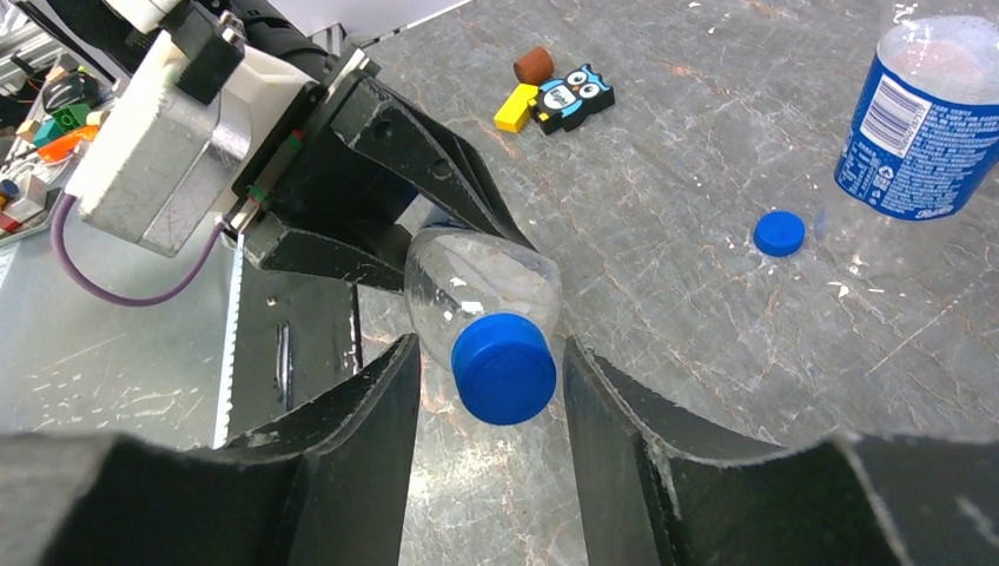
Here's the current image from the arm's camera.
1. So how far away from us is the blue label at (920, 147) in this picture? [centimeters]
Approximately 22.5 cm.
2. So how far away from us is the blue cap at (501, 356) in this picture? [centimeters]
Approximately 14.0 cm.
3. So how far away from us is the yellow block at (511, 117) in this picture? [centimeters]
Approximately 47.2 cm.
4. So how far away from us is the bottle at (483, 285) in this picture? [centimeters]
Approximately 18.1 cm.
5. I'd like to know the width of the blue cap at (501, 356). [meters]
0.028 m or so.
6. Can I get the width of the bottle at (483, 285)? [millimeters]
It's about 56 mm across.
